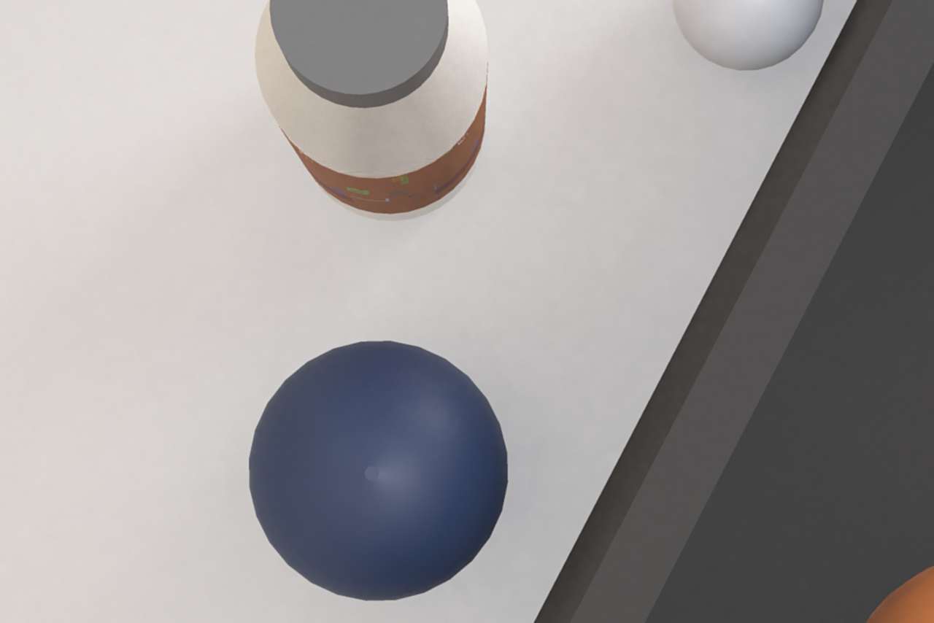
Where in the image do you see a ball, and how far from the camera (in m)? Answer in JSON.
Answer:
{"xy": [378, 470], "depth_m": 0.360}

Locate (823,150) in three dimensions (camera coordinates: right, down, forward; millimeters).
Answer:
(70, -31, 346)

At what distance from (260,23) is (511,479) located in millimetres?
134

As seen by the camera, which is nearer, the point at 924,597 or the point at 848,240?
the point at 924,597

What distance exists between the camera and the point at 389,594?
37.6 cm

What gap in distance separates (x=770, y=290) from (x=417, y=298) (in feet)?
0.338

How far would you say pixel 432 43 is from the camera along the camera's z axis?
297 millimetres

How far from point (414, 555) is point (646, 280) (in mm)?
95

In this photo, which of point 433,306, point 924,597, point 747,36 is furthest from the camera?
point 433,306

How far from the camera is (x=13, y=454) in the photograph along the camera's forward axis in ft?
1.368

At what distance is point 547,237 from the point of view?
42.0 cm

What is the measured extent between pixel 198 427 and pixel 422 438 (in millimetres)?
77

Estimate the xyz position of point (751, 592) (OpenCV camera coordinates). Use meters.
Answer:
(0.066, 0.065, 0.412)

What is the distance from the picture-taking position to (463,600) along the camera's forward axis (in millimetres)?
415

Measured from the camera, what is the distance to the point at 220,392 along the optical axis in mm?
418

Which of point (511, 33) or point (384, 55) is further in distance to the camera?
point (511, 33)

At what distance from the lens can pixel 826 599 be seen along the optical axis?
412 millimetres

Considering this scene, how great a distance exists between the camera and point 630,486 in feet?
1.177
